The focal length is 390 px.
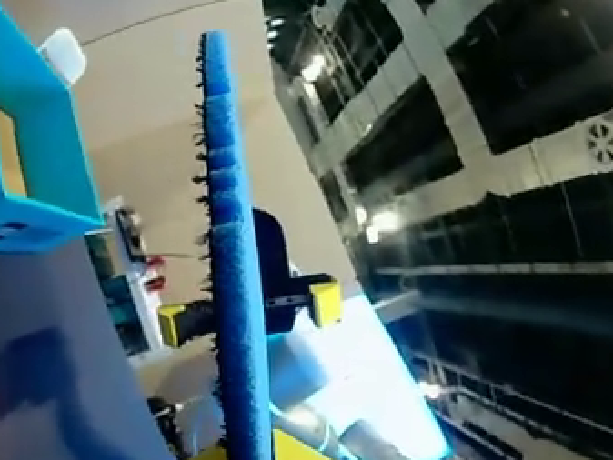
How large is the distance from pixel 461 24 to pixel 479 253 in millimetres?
2848

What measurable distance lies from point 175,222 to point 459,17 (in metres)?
3.798

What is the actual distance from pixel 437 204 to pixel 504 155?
54.81 inches

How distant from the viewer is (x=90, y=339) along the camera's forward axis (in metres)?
0.688

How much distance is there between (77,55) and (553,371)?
17.665ft

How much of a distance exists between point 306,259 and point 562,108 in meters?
3.013

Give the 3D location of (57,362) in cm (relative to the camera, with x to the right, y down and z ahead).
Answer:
(-40.5, 20.7, 50.4)

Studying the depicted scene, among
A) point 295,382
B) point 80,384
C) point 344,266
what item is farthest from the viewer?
point 344,266

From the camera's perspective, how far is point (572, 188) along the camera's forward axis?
3.281 metres

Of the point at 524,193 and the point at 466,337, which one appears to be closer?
the point at 524,193

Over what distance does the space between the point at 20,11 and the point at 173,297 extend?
6.308 feet

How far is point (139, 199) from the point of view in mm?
2396

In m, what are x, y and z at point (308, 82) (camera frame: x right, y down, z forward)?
(0.089, -2.777, 6.883)

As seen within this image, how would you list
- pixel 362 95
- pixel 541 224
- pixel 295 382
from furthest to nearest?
pixel 362 95 > pixel 541 224 > pixel 295 382

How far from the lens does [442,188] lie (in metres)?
4.933

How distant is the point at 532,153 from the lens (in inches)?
140.65

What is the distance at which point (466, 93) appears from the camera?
4089 millimetres

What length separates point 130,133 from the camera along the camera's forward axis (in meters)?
2.477

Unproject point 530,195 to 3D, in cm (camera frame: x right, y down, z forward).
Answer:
(250.5, -46.4, 378.6)

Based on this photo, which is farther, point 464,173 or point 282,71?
point 282,71

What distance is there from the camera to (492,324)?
471.2cm

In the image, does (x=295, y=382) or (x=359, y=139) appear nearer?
(x=295, y=382)

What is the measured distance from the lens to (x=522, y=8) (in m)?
2.975
